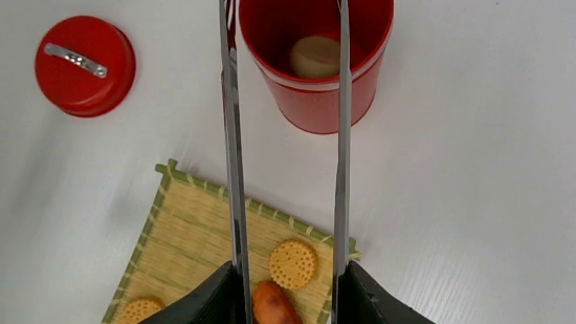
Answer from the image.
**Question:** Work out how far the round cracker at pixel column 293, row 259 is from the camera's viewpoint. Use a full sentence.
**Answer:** The round cracker at pixel column 293, row 259 sits 0.400 metres from the camera.

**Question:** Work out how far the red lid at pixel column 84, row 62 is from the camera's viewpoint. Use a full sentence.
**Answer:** The red lid at pixel column 84, row 62 sits 0.418 metres from the camera.

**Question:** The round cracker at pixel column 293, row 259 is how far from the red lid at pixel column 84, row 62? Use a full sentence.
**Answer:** The distance from the red lid at pixel column 84, row 62 to the round cracker at pixel column 293, row 259 is 0.294 metres.

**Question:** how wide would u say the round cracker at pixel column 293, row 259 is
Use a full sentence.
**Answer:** A grasp on the round cracker at pixel column 293, row 259 requires a jaw opening of about 0.048 metres.

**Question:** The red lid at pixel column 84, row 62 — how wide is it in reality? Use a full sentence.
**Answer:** A grasp on the red lid at pixel column 84, row 62 requires a jaw opening of about 0.108 metres.

